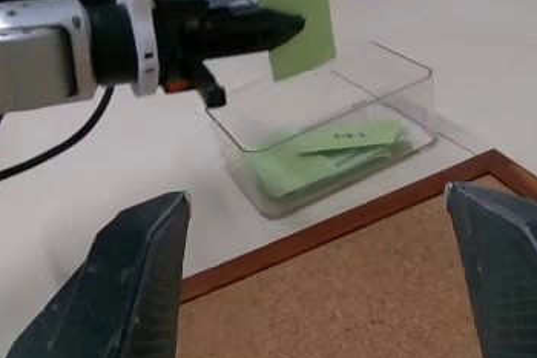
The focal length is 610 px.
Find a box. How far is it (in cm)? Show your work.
Location: (301, 137)
Opposite edges: (225, 165), (432, 88)
Size in the image = sqrt((432 - 225)^2 + (165 - 88)^2) = 221 px
Actual size: about 15.9 cm
Depth = focal length * actual size / size in the image = 610 * 15.9 / 221 = 43.9 cm
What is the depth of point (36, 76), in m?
0.320
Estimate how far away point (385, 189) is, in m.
0.402
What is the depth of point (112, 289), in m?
0.069
